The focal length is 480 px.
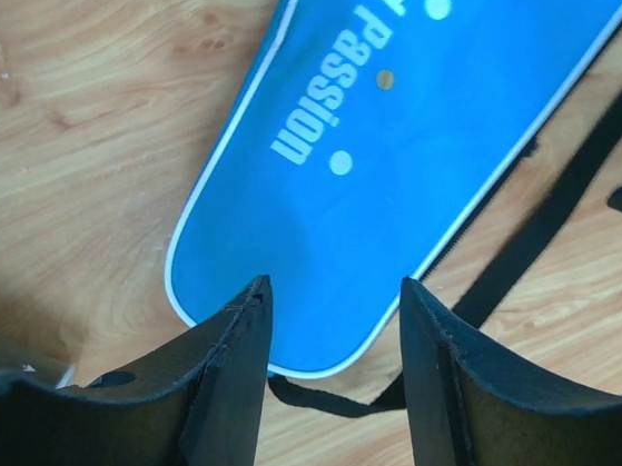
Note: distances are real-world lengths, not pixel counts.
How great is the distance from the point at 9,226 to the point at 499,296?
0.243 meters

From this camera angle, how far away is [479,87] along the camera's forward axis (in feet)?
0.675

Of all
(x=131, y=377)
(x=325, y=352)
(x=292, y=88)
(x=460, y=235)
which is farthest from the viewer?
(x=460, y=235)

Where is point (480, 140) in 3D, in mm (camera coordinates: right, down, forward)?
(76, -41, 210)

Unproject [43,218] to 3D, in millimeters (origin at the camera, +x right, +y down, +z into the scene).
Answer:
(-117, -6, 218)

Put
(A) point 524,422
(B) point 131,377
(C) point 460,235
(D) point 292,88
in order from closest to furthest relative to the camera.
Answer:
(A) point 524,422 → (B) point 131,377 → (D) point 292,88 → (C) point 460,235

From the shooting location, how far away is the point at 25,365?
7.55 inches

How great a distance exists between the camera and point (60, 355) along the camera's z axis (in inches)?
9.03

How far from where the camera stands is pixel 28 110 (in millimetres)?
209

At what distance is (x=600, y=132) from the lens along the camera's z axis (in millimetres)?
258

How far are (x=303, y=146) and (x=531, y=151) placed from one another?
134mm

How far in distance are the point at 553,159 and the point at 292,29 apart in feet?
0.524

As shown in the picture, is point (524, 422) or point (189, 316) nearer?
point (524, 422)

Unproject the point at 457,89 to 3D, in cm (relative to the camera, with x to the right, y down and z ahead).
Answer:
(6.4, -6.2, 20.4)

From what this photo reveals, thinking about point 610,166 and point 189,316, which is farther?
point 610,166

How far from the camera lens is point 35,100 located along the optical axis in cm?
20.9

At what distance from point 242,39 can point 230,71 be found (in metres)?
0.015

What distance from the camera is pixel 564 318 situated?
0.276 meters

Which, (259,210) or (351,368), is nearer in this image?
(259,210)

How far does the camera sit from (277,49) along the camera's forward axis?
0.647 feet

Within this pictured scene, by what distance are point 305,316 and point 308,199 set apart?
0.051 metres

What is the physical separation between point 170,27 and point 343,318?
149 mm

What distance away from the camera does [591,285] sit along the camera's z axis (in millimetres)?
275
